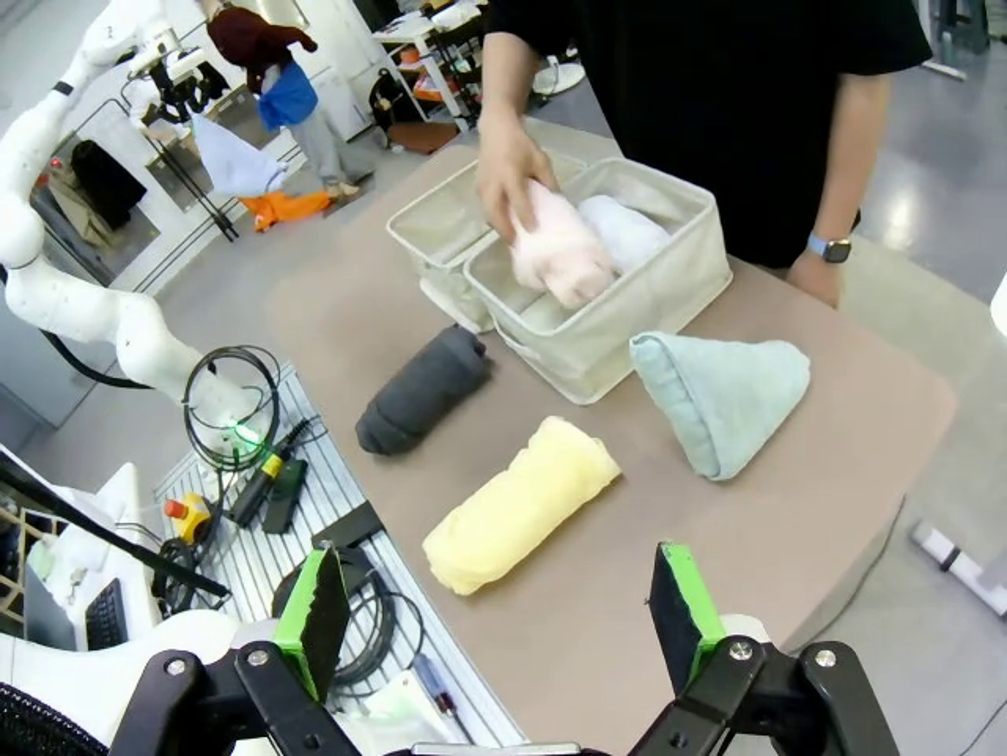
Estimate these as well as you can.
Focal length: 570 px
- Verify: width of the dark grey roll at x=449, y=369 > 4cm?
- yes
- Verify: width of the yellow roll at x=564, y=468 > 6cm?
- yes
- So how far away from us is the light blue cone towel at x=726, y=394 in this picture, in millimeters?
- roughly 502mm
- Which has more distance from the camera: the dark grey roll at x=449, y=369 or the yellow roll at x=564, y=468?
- the dark grey roll
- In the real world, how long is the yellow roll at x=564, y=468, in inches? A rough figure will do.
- roughly 9in
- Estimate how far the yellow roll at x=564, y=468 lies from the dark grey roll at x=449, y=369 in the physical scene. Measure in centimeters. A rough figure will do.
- roughly 24cm
